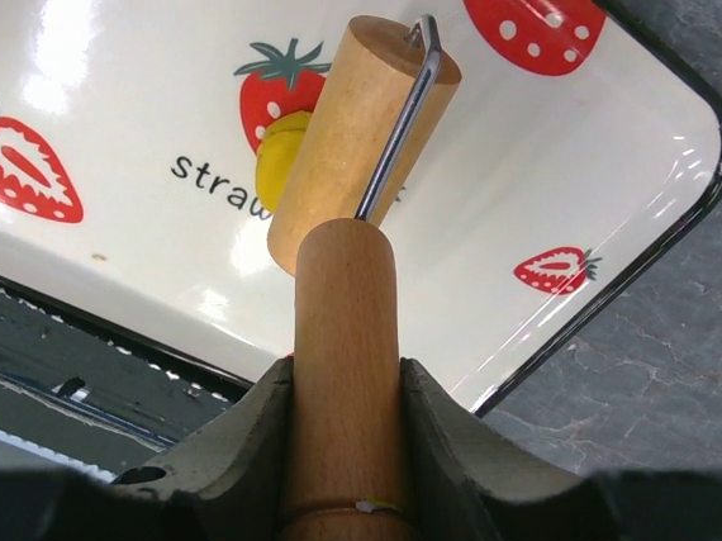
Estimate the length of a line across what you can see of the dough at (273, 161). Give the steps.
Physical span: about 4.3 cm
Edges: (259, 198), (292, 113)
Span in pixels = sqrt((292 - 259)^2 + (198 - 113)^2) = 91 px
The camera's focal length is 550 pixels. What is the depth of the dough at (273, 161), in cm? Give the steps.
Distance from the camera = focal length * physical span / span in pixels = 550 * 4.3 / 91 = 26.0 cm
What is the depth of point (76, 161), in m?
0.262
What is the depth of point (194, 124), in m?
0.254
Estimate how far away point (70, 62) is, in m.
0.237
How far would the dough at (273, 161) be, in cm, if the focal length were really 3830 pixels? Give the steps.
Distance from the camera = focal length * physical span / span in pixels = 3830 * 4.3 / 91 = 181.0 cm
